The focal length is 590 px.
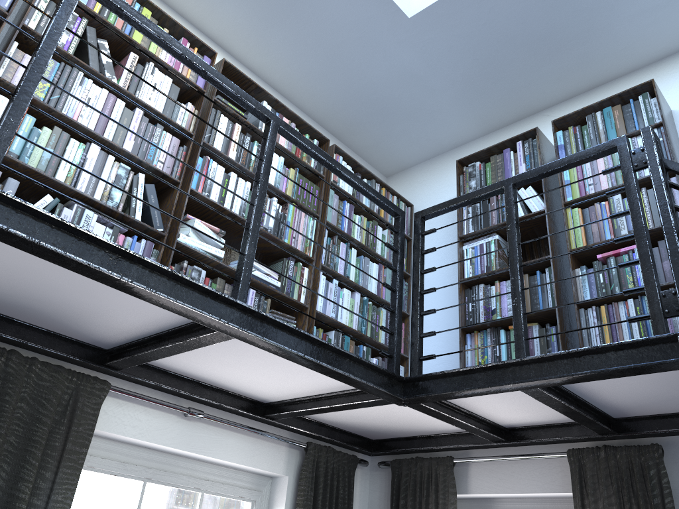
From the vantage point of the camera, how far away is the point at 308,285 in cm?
322

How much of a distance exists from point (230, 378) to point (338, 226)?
1.25 metres

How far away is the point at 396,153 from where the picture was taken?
4.38 metres

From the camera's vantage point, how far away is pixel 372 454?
11.5 ft

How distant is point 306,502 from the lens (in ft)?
9.79

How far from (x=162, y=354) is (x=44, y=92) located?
1.16 metres

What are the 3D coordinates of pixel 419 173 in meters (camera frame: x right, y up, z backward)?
(0.60, 0.43, -4.41)

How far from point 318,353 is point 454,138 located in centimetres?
246

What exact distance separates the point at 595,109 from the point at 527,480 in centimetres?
201

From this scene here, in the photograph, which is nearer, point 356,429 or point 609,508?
point 609,508

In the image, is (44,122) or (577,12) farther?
(577,12)

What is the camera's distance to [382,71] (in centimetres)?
370

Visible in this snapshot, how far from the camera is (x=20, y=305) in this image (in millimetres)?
2091

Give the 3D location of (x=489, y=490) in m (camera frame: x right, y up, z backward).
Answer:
(0.77, -1.32, -2.99)

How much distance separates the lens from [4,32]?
2602 mm

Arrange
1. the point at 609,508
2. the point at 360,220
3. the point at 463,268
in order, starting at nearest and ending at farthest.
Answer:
the point at 609,508 < the point at 463,268 < the point at 360,220

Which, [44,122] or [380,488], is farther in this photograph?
[380,488]

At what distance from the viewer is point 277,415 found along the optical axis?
9.59 ft

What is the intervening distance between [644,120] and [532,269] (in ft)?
3.12

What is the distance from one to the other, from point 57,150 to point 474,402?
2.07m

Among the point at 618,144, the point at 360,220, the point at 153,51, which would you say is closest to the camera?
the point at 618,144

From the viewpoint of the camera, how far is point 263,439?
9.91 feet

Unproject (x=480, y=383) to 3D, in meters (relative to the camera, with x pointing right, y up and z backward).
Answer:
(0.54, -0.58, -2.25)
